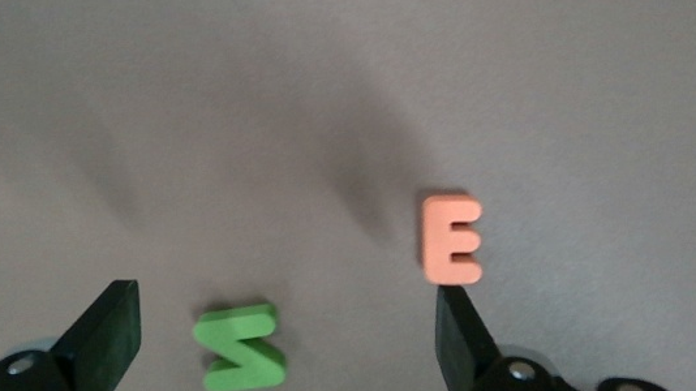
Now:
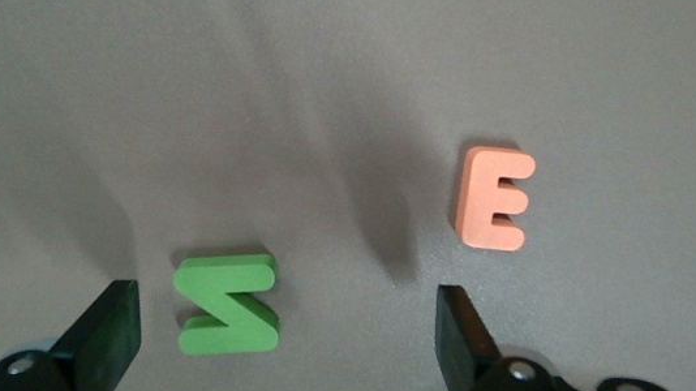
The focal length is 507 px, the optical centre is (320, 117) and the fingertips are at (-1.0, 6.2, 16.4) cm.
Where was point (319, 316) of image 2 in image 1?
[319, 351]
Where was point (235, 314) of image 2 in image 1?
[247, 357]
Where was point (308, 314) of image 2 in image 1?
[309, 351]
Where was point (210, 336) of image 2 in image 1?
[229, 376]
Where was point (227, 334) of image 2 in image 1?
[243, 373]
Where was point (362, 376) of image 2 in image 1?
out of view
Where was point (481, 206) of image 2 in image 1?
[440, 247]
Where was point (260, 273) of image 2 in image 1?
[263, 320]
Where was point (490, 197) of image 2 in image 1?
[446, 239]
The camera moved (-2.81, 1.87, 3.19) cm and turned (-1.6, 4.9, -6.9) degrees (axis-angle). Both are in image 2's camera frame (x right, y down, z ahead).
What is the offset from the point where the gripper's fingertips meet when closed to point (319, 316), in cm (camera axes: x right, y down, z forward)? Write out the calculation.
Match in image 1: (319, 351)
Lens distortion: small
With the camera's turn undone = (319, 351) rotated by (1.6, -4.9, 6.9) degrees = (249, 331)
Disparity in x = 249 − 319 = -70 px
Pixels from centre = 249 − 320 = -71 px
Depth = (focal length × move right − pixels from centre × move ahead) / disparity = (507 × (-2.81) − (-71) × 3.19) / (-70) = (-1424.67 − (-226.49)) / (-70) = -1198.18 / (-70) = 17.1 cm
Right of the camera = (x − centre x) × depth / focal length = (319 − 320) × 17.1 / 507 = 0.0 cm
Down from the camera = (y − centre y) × depth / focal length = (316 − 117) × 17.1 / 507 = 6.7 cm
Offset = (right, down, depth) − fingertips = (0.0, 6.7, 17.1) − (-1.0, 6.2, 16.4) = (1.0, 0.5, 0.7) cm
If I closed now, would that point be between the fingertips? maybe
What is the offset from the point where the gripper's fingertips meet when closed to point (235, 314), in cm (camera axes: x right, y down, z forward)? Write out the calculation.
Match in image 1: (247, 357)
Lens distortion: small
With the camera's turn undone = (247, 357) rotated by (1.6, -4.9, 6.9) degrees = (176, 331)
Disparity in x = 176 − 235 = -59 px
Pixels from centre = 176 − 320 = -144 px
Depth = (focal length × move right − pixels from centre × move ahead) / disparity = (507 × (-2.81) − (-144) × 3.19) / (-59) = (-1424.67 − (-459.36)) / (-59) = -965.31 / (-59) = 16.4 cm
Right of the camera = (x − centre x) × depth / focal length = (235 − 320) × 16.4 / 507 = -2.7 cm
Down from the camera = (y − centre y) × depth / focal length = (314 − 117) × 16.4 / 507 = 6.4 cm
Offset = (right, down, depth) − fingertips = (-2.7, 6.4, 16.4) − (-1.0, 6.2, 16.4) = (-1.7, 0.2, 0.0) cm
If I closed now, would that point be between the fingertips? yes
